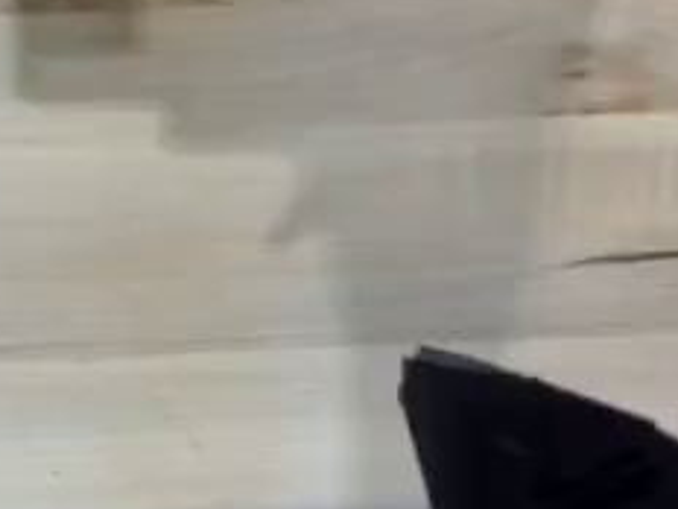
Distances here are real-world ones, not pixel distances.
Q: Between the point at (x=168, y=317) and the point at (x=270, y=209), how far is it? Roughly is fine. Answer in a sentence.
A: It's about 2 inches.
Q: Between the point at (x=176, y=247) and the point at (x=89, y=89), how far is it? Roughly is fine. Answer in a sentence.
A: It's about 3 inches.
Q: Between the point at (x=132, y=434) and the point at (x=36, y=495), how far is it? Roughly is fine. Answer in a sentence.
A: It's about 2 inches.
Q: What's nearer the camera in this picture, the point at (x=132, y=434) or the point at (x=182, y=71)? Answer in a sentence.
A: Pretty sure it's the point at (x=182, y=71).
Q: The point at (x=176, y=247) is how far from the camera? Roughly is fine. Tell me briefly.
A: 16 inches.
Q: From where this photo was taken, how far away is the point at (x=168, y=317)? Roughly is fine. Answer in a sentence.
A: It's 16 inches away.
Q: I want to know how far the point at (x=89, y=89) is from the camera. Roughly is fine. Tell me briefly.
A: About 15 inches from the camera.
